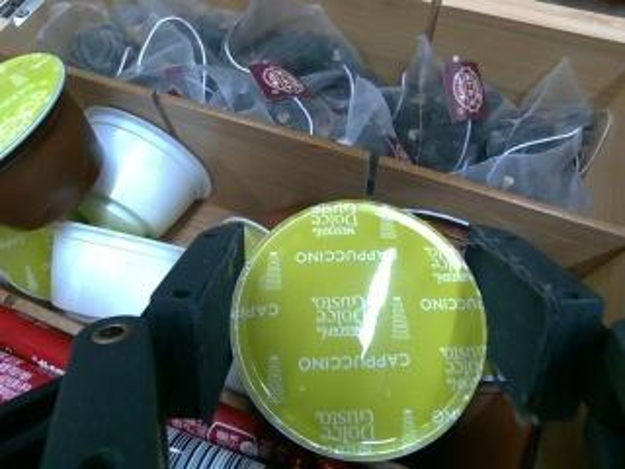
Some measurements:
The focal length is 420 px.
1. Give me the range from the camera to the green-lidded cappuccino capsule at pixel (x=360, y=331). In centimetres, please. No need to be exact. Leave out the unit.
8
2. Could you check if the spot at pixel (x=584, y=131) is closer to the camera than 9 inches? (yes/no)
yes
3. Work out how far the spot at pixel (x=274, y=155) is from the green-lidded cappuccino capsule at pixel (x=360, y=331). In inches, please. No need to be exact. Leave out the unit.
3
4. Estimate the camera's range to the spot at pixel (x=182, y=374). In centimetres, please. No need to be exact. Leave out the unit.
7
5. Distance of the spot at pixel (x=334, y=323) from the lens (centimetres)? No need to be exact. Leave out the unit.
8
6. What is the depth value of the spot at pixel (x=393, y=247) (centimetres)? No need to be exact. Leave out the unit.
8
